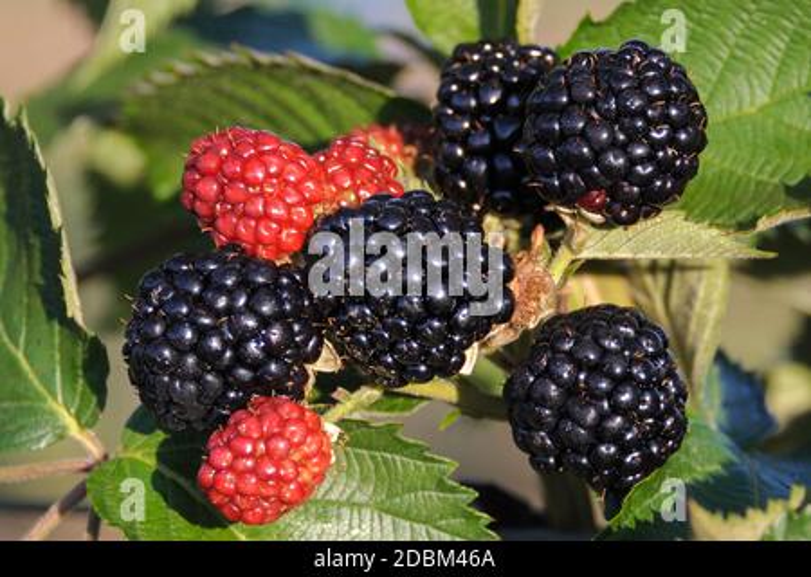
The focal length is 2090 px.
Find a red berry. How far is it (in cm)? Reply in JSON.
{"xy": [255, 190], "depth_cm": 23.6}
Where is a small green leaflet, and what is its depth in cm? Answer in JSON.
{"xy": [334, 511], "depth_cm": 25.2}
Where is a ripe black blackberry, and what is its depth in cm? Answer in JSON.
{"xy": [397, 309], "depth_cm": 22.9}
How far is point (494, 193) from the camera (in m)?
0.250
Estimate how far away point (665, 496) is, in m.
0.240
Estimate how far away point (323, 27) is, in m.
0.348
